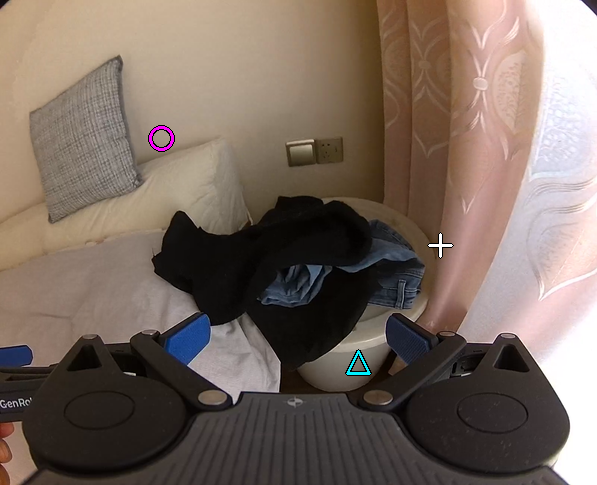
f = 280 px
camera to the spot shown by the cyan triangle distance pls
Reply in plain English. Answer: 0.676 m or so.
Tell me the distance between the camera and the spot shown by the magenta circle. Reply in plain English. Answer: 0.686 m or so.
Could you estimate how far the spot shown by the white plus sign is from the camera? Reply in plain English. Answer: I'd estimate 0.478 m.
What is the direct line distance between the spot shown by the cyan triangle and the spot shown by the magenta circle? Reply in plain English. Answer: About 0.832 m.
